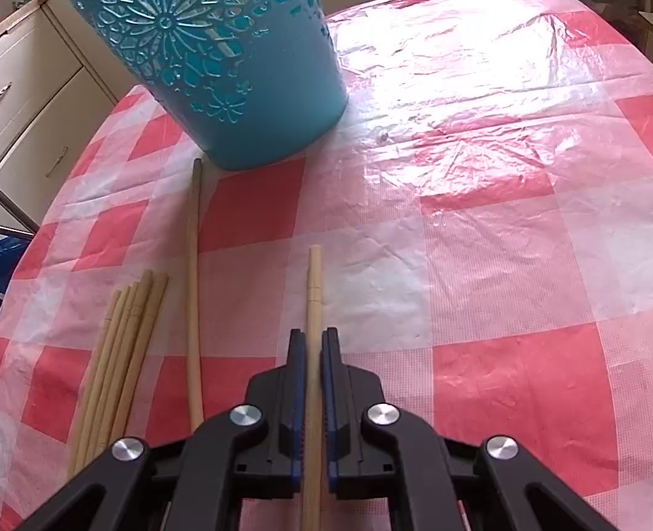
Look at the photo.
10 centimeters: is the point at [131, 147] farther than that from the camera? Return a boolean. True
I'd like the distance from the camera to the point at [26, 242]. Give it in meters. The depth is 0.602 meters.
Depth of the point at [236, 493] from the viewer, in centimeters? The point at [236, 493] sits about 6.9 centimeters away.
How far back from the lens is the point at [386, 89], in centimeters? Its depth is about 20.2 centimeters.
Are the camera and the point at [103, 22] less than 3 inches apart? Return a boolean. False
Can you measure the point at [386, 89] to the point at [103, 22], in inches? Best guess: 6.2 inches.
